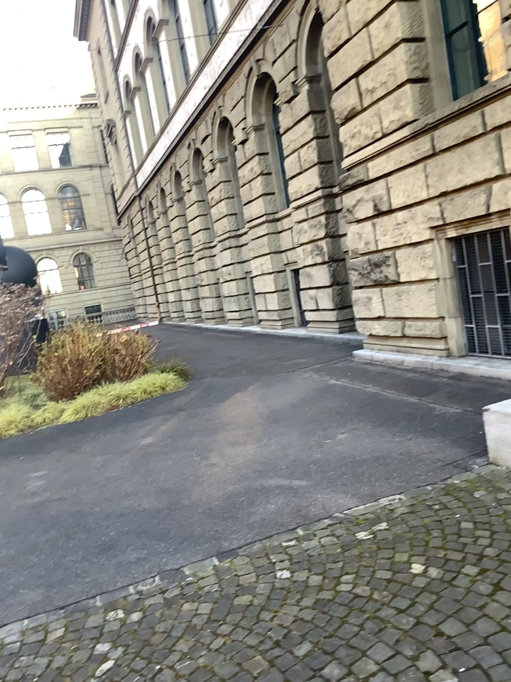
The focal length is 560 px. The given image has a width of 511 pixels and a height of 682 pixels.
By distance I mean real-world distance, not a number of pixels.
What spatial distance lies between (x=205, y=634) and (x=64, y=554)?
1.60m

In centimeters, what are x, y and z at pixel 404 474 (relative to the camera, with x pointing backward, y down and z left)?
(-417, 104, -111)

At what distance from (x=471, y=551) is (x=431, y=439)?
175 cm

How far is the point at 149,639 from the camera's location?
2732mm

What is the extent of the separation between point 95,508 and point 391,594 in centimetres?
267

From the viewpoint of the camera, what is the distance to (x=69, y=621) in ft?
9.94

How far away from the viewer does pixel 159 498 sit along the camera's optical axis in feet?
14.9

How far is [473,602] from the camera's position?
2.55 m

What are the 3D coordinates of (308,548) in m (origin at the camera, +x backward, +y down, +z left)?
(-3.32, 1.27, -0.32)

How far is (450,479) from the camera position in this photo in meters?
3.88

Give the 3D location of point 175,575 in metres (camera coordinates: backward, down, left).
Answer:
(-3.30, 1.41, 0.46)

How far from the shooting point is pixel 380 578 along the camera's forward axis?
287 cm

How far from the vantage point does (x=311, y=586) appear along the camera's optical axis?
291 cm

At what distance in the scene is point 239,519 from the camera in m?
3.92

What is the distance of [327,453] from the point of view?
16.2 feet
